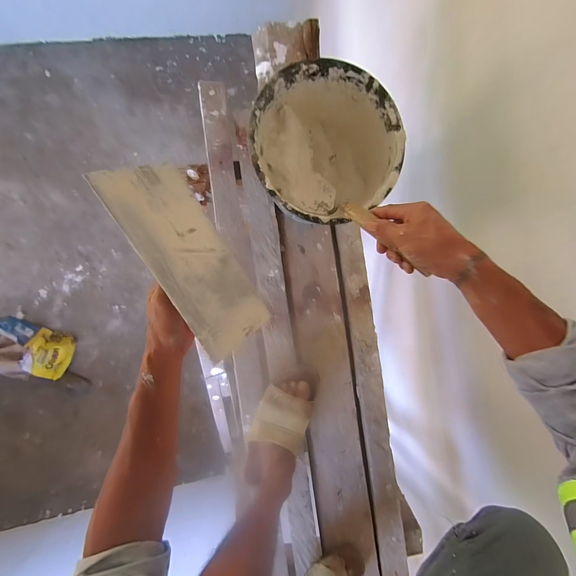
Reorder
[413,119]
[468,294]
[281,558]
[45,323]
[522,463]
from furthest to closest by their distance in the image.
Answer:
[45,323]
[413,119]
[281,558]
[522,463]
[468,294]

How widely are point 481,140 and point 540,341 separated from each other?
0.476m

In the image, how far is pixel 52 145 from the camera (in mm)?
1544

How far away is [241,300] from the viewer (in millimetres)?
360

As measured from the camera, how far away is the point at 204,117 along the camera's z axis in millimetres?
567

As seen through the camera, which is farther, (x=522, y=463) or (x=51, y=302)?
(x=51, y=302)

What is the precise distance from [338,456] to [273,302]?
383mm

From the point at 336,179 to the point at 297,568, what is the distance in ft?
2.766

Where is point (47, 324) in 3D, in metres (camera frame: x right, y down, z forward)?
(-1.429, 0.219, 1.587)

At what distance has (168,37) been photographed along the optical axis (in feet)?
5.580

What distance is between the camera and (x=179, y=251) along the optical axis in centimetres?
32.2

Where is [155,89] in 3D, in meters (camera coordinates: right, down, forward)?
(-0.837, -1.251, 1.683)

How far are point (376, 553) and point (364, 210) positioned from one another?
2.522 ft

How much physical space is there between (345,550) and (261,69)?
3.626 feet

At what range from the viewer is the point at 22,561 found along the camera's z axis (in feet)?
4.152

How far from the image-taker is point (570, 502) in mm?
221

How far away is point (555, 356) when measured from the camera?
230mm

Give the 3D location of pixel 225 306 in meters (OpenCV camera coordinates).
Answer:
(-0.080, 0.023, 0.341)

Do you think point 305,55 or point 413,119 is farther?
point 413,119

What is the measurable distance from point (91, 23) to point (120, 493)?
2.466 m

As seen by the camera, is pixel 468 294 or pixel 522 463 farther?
pixel 522 463

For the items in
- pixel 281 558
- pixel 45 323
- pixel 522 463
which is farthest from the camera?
pixel 45 323

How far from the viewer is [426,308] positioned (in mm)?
799
